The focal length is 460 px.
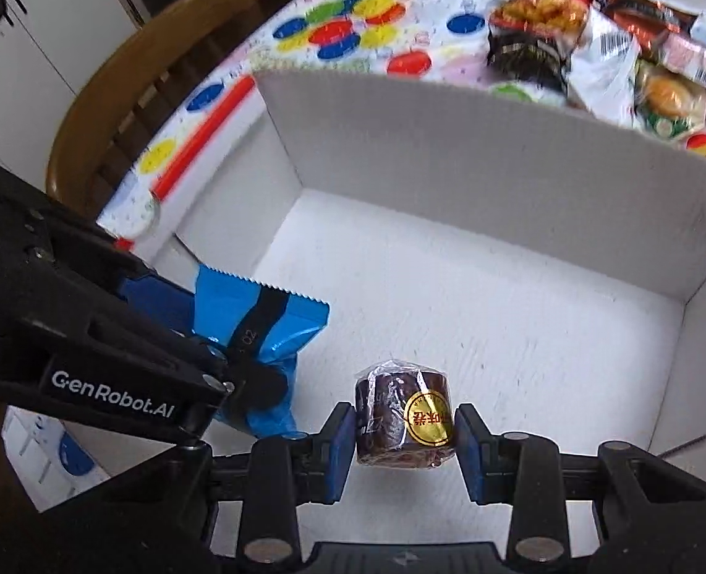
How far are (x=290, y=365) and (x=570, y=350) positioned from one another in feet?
0.506

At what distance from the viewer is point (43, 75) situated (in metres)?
1.393

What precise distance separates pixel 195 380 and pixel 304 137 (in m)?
0.212

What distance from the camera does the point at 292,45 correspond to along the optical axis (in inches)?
17.57

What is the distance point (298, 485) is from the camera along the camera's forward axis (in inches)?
3.66

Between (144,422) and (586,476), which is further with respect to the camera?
(144,422)

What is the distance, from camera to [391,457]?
138 mm

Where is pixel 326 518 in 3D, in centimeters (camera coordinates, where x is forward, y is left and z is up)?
(23.1, 1.7, -12.6)

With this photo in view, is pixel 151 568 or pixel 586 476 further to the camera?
pixel 586 476

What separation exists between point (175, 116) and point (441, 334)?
362 millimetres

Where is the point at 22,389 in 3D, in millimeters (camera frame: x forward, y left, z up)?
(75, 68, -20)

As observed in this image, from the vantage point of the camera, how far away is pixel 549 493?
6.7 cm

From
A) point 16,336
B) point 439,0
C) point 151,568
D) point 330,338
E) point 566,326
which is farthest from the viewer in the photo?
point 439,0

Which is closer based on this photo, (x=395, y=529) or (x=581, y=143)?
(x=581, y=143)

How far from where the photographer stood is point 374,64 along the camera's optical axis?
39.4cm

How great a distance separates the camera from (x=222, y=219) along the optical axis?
27.2 cm

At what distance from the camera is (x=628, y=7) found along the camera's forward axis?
31.4 cm

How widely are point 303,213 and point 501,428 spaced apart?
199mm

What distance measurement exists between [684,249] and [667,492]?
182mm

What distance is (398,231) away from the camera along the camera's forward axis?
0.983 ft

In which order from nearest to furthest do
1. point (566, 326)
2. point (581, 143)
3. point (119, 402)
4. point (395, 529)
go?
1. point (119, 402)
2. point (581, 143)
3. point (395, 529)
4. point (566, 326)

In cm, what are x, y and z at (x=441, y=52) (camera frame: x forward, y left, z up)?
(38.1, -7.6, 21.6)

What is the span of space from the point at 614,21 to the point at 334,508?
0.451 m
